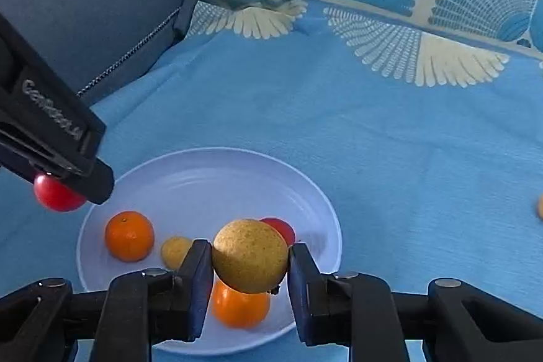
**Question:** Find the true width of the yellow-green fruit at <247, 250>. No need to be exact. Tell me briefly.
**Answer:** Best guess: 2 cm.

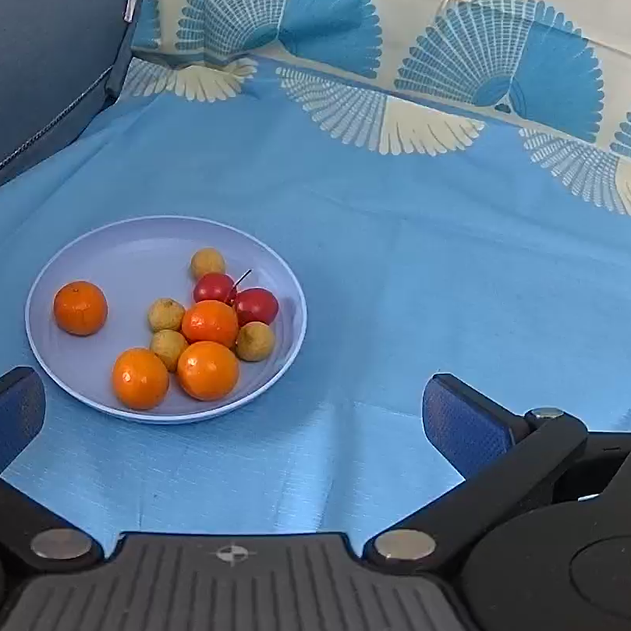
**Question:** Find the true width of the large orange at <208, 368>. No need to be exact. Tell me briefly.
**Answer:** Best guess: 4 cm.

